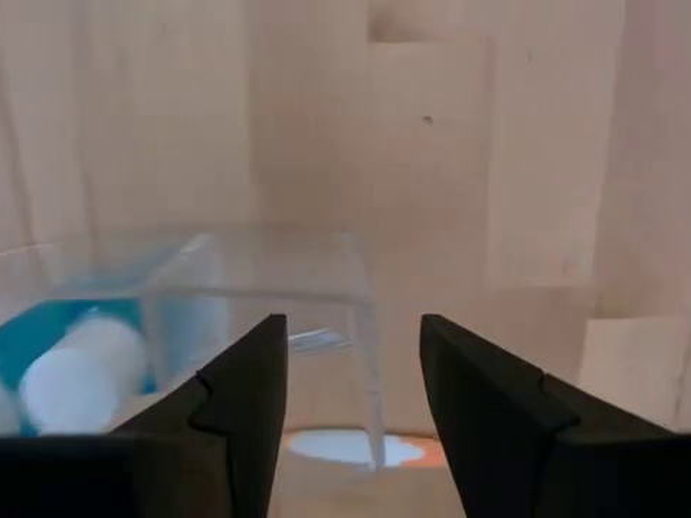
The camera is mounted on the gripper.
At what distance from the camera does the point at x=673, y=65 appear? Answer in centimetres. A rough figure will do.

18 centimetres.

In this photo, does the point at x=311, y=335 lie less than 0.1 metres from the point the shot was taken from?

No.

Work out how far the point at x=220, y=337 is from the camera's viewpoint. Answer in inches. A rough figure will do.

8 inches.

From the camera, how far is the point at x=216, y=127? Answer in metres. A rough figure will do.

0.18 metres.

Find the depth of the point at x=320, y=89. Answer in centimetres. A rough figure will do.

18 centimetres.

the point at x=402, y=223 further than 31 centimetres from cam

No.

